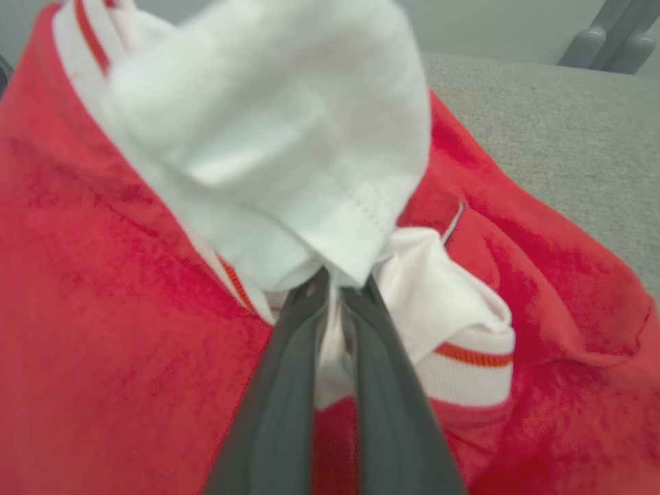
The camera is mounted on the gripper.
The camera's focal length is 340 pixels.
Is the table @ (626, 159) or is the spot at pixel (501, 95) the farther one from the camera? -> Looks like the spot at pixel (501, 95).
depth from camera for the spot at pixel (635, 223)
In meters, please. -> Close to 0.143 meters.
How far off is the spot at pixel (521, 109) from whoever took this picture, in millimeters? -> That's 178 millimeters.
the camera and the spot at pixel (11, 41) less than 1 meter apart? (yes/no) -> yes
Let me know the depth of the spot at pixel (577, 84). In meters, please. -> Approximately 0.190 meters.
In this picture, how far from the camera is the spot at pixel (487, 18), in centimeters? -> It's roughly 41.7 centimeters from the lens.
